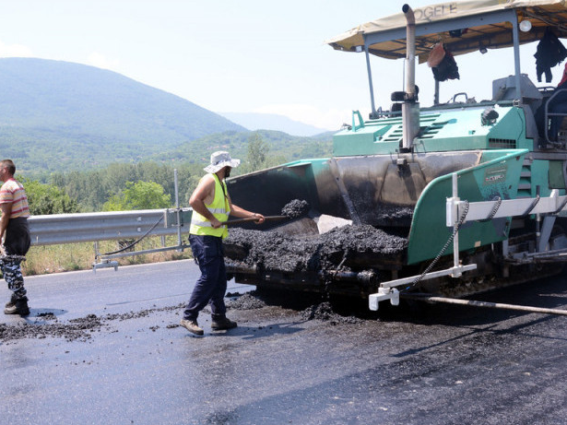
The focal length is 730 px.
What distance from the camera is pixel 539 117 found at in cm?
766

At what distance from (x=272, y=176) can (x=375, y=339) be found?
2.67 m

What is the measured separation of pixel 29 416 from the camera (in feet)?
12.8

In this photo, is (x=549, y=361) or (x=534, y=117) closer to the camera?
(x=549, y=361)

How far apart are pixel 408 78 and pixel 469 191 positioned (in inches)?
49.0

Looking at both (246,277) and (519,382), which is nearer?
(519,382)

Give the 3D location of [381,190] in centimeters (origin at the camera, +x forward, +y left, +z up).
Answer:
(689, -93, 21)

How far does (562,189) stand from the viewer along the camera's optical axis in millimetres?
7849

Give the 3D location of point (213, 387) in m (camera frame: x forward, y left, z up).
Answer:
(4.33, 0.41, -1.04)

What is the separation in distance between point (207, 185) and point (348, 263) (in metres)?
1.33

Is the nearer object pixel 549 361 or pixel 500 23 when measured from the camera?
pixel 549 361

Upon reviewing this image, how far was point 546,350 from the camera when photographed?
16.4 ft

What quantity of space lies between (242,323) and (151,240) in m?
6.22

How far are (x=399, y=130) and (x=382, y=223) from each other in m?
1.02

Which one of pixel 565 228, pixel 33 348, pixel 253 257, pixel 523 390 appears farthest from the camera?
pixel 565 228

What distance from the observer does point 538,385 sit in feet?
13.7

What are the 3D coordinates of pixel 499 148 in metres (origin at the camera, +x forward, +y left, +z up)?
(6.79, -2.04, 0.60)

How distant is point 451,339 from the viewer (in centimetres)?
533

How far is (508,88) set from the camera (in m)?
7.54

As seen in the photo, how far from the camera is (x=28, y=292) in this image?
26.7 ft

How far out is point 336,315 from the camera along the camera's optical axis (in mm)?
6174

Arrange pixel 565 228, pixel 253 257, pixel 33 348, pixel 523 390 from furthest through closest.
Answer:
pixel 565 228
pixel 253 257
pixel 33 348
pixel 523 390

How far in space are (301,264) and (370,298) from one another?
51.7 inches
